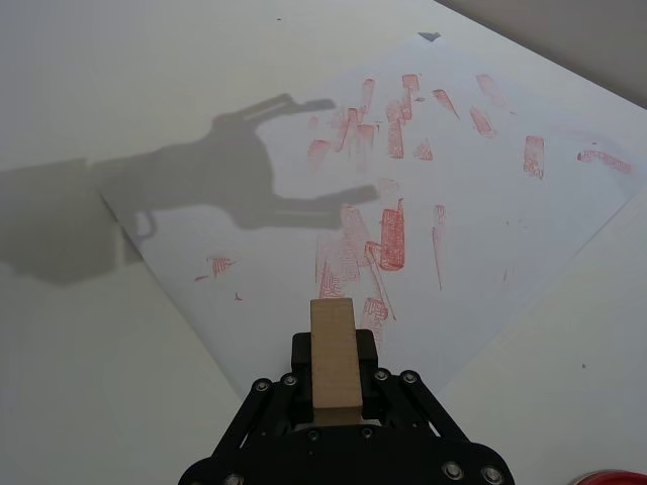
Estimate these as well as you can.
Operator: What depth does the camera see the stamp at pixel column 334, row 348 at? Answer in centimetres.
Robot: 15.0 cm
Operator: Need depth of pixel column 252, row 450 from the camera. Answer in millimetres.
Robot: 106 mm
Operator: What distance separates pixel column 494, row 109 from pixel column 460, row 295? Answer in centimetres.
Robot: 16.0 cm
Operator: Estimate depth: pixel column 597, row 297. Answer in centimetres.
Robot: 21.4 cm
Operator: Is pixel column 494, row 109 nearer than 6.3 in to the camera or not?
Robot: no
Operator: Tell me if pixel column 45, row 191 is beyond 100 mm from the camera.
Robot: yes
